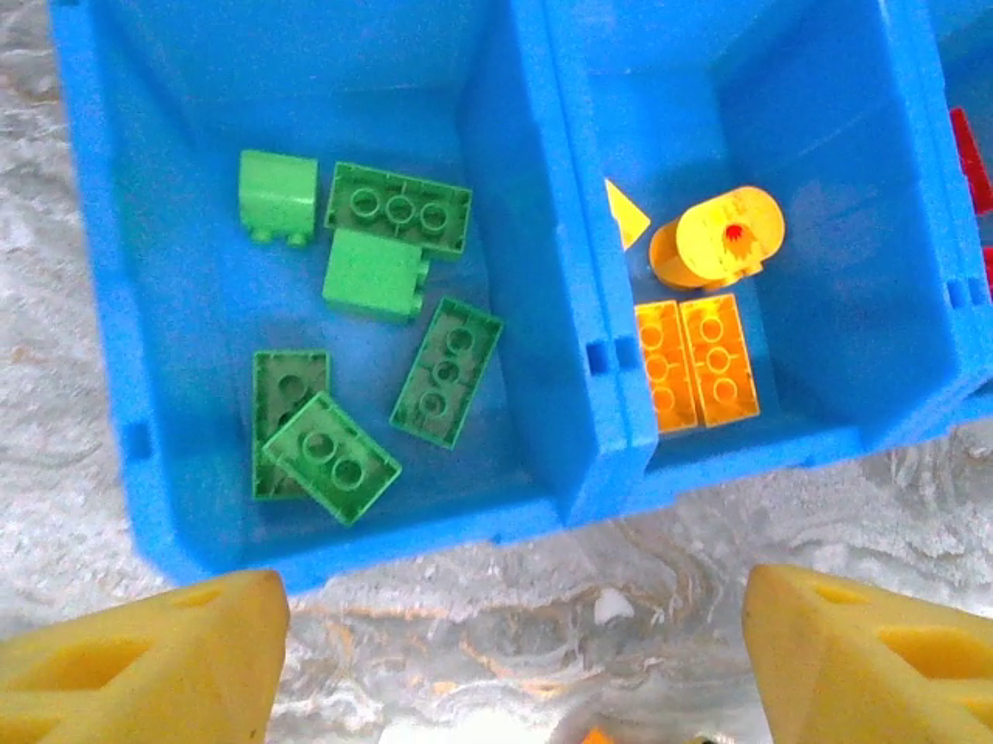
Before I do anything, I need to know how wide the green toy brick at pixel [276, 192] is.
0.033 m
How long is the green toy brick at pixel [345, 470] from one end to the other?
0.047 m
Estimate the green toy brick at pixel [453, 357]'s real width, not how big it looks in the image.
0.032 m
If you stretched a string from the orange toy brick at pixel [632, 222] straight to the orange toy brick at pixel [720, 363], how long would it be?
0.085 m
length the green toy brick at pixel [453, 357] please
0.065 m
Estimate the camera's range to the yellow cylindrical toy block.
0.305 m
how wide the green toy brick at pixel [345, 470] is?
0.033 m
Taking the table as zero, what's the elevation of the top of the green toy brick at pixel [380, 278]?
0.036 m
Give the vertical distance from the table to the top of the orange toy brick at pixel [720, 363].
0.025 m
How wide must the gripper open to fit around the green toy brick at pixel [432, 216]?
0.029 m
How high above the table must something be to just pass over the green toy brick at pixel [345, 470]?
0.046 m
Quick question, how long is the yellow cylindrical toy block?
0.069 m
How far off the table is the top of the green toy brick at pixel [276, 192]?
0.034 m
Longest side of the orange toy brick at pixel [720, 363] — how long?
0.065 m
